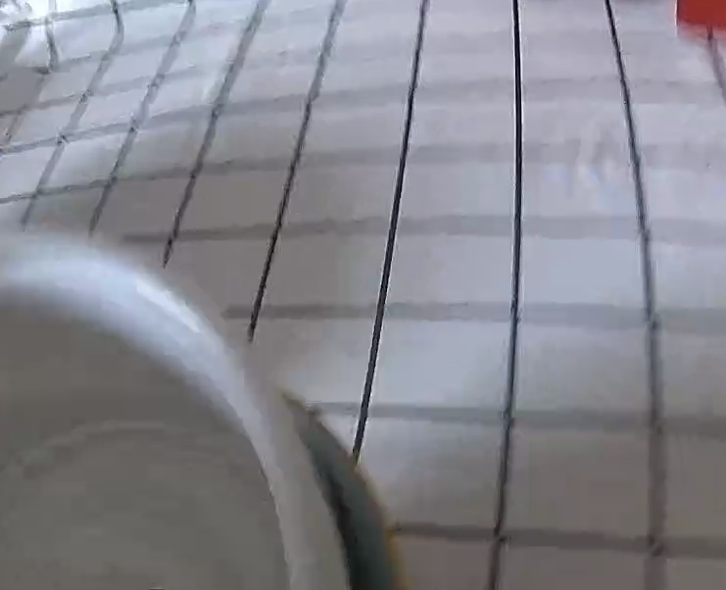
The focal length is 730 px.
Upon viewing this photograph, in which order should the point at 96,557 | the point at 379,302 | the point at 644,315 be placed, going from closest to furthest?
the point at 96,557, the point at 644,315, the point at 379,302

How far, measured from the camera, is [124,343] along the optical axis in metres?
0.135

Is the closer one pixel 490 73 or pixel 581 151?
pixel 581 151

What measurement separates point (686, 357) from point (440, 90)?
165 millimetres

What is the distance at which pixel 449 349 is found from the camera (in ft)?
0.818

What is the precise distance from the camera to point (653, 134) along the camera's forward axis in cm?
28.7

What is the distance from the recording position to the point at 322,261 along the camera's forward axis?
0.931 ft

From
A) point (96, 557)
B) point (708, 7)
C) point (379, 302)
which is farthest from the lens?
point (708, 7)

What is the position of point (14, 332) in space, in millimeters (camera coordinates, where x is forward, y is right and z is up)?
(139, -71, -6)

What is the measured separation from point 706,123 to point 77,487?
0.276m

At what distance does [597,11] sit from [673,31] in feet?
0.133

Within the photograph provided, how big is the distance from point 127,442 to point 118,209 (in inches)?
8.38

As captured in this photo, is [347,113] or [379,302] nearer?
[379,302]

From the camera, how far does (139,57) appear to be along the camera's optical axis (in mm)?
410

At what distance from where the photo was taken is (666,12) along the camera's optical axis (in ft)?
1.093

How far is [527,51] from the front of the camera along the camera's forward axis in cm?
33.2

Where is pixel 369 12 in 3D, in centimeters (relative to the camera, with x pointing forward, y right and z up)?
(37.9, 0.6, 15.4)

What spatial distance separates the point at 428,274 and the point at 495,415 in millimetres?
62

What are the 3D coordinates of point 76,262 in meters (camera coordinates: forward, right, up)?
(0.126, -0.051, 0.007)

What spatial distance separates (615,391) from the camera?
22.7cm

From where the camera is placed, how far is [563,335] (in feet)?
0.798

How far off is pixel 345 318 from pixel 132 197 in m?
0.134

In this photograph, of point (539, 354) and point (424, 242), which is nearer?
point (539, 354)
